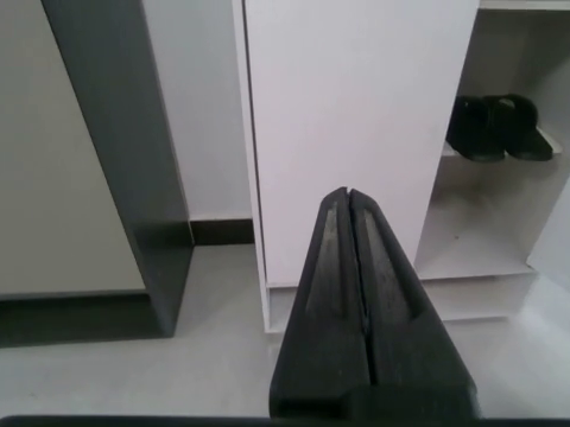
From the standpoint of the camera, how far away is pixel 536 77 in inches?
24.45

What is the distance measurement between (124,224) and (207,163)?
26.8 centimetres

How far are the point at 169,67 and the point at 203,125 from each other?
0.372 ft

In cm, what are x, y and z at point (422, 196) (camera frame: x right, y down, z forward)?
(19.1, -2.4, 52.3)

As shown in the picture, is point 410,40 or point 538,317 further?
point 538,317

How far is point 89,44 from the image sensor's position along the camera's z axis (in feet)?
1.490

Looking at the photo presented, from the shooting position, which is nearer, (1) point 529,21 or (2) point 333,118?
(2) point 333,118

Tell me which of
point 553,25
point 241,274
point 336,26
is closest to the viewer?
point 336,26

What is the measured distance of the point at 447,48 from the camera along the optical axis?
409mm

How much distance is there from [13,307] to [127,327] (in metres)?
0.216

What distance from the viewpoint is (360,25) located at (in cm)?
39.7

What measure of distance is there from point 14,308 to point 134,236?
0.352 m

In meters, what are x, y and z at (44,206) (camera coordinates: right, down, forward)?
(-0.308, -0.008, 0.520)

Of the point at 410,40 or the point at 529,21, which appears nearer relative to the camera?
the point at 410,40

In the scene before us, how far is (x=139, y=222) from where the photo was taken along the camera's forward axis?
58.4cm

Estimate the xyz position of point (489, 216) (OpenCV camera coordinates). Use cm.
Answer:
(40.6, 0.6, 73.1)

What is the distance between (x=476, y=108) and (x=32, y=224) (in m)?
0.679

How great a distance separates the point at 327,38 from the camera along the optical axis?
0.403 metres

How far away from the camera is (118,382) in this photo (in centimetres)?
64.3

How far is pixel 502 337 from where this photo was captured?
0.682 metres

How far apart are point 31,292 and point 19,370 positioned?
0.158 m

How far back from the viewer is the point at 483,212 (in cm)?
74.0

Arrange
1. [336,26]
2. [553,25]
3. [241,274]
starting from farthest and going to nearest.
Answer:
[241,274] → [553,25] → [336,26]
